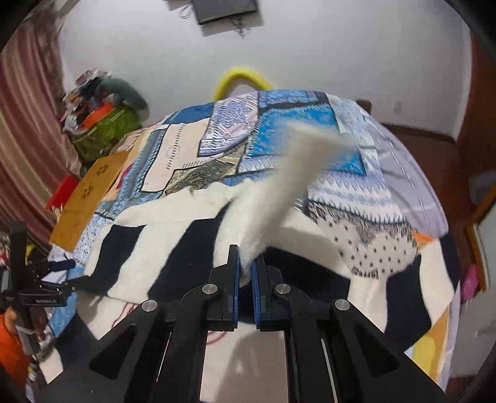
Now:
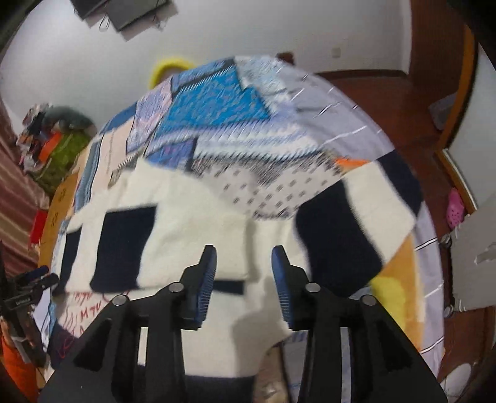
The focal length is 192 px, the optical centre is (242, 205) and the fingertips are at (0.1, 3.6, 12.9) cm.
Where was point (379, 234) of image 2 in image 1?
[432, 302]
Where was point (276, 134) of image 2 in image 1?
[370, 194]
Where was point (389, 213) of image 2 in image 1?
[440, 288]
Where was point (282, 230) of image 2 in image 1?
[370, 287]
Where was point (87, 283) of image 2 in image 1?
[145, 292]
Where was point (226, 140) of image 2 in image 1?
[330, 188]
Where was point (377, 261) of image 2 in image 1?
[427, 324]
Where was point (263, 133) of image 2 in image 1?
[360, 189]
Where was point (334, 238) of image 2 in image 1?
[406, 302]
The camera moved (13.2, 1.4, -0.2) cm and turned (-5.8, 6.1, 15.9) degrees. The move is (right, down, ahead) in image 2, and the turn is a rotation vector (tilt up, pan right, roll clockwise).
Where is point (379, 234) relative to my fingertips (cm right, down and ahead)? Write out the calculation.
Same point in image 1: (432, 302)
Lens distortion: too large to triangulate
Depth ≈ 20.0 cm
Right of the camera ≈ 17.7 cm
Down from the camera ≈ 3.7 cm
From the fingertips = (right, down, depth) - fingertips = (17.7, 3.7, 20.0) - (0.1, 3.6, 12.9) = (17.6, 0.1, 7.1) cm
Between the fingers? no
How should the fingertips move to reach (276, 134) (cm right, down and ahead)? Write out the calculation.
Same point in image 1: (370, 194)
Lens distortion: too large to triangulate
Depth ≈ 32.7 cm
Right of the camera ≈ 6.2 cm
Down from the camera ≈ -12.9 cm
From the fingertips = (right, down, depth) - fingertips = (6.2, -12.9, 32.7) - (0.1, 3.6, 12.9) = (6.1, -16.5, 19.8) cm
Between the fingers? no
